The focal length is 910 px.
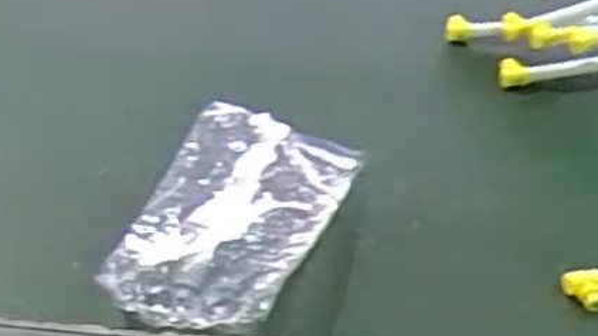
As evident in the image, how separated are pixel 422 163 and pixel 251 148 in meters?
0.223

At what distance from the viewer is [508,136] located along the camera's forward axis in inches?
41.77

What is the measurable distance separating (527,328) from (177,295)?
31.2cm

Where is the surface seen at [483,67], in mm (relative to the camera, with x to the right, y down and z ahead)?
(221, -121, 1128)

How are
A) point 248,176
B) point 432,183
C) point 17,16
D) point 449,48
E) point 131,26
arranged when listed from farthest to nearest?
point 131,26 > point 17,16 > point 449,48 > point 432,183 > point 248,176

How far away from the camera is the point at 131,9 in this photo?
4.988 feet

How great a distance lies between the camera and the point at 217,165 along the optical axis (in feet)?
2.854

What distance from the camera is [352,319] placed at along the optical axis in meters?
0.805

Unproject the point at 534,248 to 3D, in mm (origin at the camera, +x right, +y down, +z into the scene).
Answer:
(229, 79, 909)

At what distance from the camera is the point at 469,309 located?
32.81 inches

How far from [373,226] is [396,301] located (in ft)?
0.333

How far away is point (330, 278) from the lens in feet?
2.743

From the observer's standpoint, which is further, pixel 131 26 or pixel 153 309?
pixel 131 26

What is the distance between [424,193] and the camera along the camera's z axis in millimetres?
967

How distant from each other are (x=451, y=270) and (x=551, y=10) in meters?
0.398

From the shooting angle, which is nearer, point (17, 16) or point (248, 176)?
point (248, 176)

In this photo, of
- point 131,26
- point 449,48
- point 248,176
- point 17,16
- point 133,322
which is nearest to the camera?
point 133,322

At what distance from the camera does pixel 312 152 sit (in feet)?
3.023

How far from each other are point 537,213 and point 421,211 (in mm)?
118

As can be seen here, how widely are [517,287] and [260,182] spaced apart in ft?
0.850

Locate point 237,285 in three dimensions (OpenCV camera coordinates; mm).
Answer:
(-54, 102, 791)

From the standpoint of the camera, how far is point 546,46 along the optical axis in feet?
3.626
